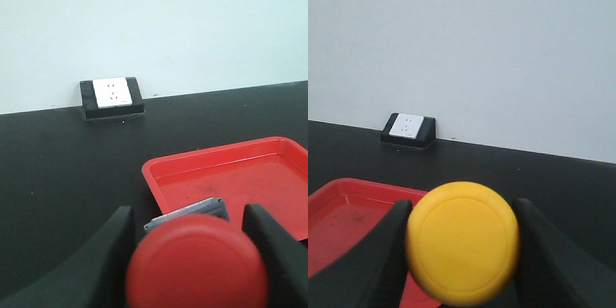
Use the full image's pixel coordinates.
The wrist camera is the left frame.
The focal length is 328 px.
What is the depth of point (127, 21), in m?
0.829
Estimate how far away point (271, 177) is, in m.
0.632
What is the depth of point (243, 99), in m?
0.976
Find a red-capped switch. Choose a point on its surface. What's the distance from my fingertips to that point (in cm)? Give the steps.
Where the fingertips would meet: at (192, 227), depth ≈ 12.0 cm
Red-capped switch: at (196, 273), depth ≈ 8.2 cm
Forward = object depth - fingertip depth = 8.2 - 12.0 = -3.8 cm
Right of the fingertips ≈ 0.1 cm
Down from the fingertips ≈ 0.2 cm
Straight-line distance = √(forward² + right² + down²) = √((-3.8)² + 0.1² + 0.2²) = 3.8 cm
